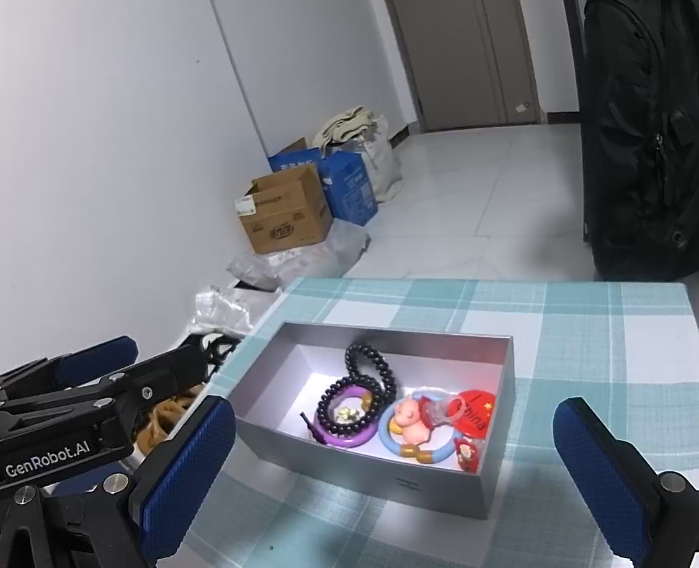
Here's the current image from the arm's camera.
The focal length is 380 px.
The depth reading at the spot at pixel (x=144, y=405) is thirteen centimetres.
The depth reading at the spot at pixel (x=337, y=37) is one hundred seventy-five centimetres.
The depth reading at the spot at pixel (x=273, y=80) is one hundred forty-one centimetres.
